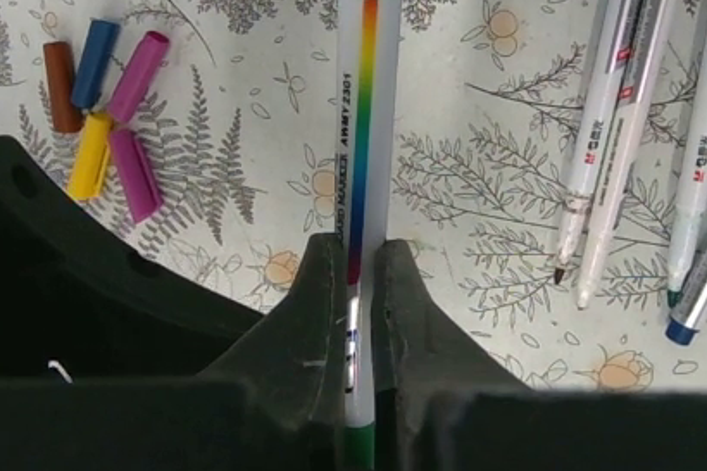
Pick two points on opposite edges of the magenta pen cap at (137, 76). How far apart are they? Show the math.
Real span ~ 4.4 cm
Opposite edges: (116, 122), (158, 33)
Span in the image = sqrt((158 - 116)**2 + (122 - 33)**2) = 98 px
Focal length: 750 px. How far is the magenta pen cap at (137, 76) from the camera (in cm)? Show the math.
Depth = focal length * real span / span in the image = 750 * 4.4 / 98 = 33.7 cm
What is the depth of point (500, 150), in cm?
27.4
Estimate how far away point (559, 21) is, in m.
0.259
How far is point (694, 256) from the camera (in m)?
0.251
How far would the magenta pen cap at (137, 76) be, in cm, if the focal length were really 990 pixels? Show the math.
Depth = focal length * real span / span in the image = 990 * 4.4 / 98 = 44.4 cm
